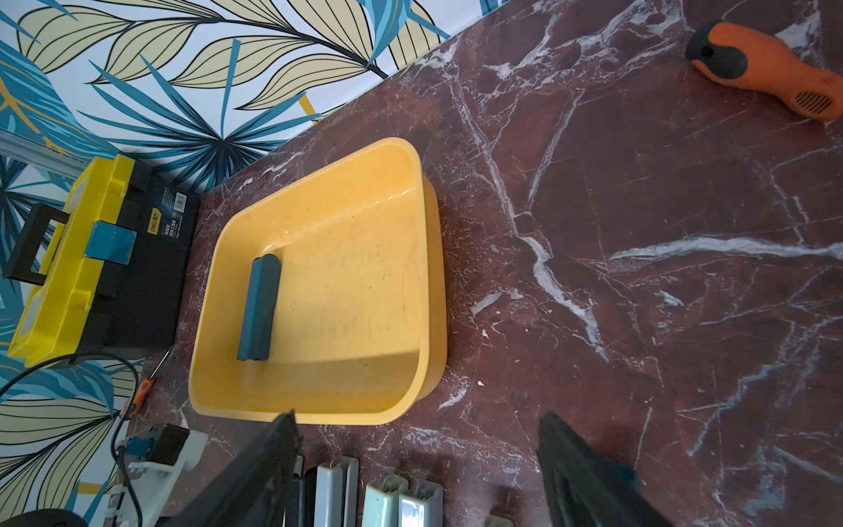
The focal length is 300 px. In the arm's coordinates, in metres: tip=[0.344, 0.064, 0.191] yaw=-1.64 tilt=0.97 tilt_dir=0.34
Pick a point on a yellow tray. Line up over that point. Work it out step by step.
Yellow tray: pixel (349, 225)
Spot straight below the gripper: (528, 406)
Offset right in the image ≈ -0.201 m
Offset up in the image ≈ 0.203 m
Image right, in the arm's axes = (cos(yaw), sin(yaw)) = (cos(-1.64), sin(-1.64)) = (-0.069, -0.998)
Image up, in the arm's axes = (-sin(yaw), cos(yaw)) = (0.998, -0.069)
Move = offset right · image right + offset up · image up = -0.201 · (-0.069, -0.998) + 0.203 · (0.998, -0.069) = (0.216, 0.187) m
New position = tip + move = (0.344, 0.064) + (0.216, 0.187) = (0.560, 0.251) m
Distance to move = √(0.216² + 0.187²) = 0.286 m
Already lined up (within 0.02 m)? 0.286 ≥ 0.02, so no
